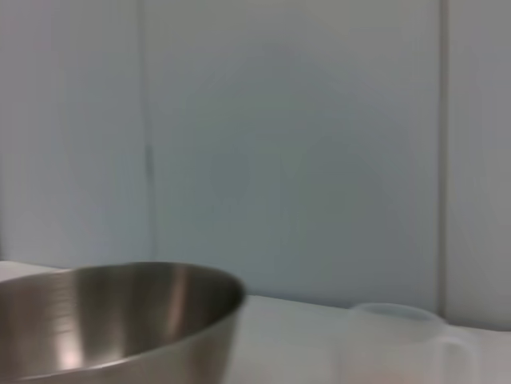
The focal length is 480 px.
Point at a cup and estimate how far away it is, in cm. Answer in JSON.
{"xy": [400, 339], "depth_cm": 47.4}
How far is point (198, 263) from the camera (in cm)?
66.9
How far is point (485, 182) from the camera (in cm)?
47.1
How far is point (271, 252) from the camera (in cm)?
60.4
